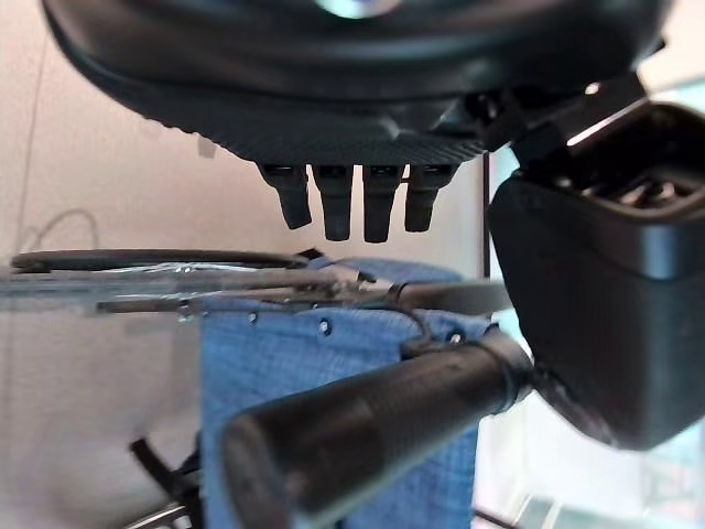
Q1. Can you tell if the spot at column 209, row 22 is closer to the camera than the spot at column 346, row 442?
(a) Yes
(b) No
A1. a

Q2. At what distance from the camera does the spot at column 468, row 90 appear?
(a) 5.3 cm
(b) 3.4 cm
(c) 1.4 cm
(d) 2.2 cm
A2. a

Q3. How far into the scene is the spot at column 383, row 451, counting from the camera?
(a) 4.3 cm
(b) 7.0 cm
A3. b

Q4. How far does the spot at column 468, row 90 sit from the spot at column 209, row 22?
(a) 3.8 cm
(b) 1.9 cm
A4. a

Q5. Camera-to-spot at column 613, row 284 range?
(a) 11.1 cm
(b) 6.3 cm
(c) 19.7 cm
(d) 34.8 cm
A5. b

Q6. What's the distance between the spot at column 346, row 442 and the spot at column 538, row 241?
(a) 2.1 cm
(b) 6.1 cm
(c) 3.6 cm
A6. b

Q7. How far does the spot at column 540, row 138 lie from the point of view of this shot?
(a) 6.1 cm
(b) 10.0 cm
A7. a

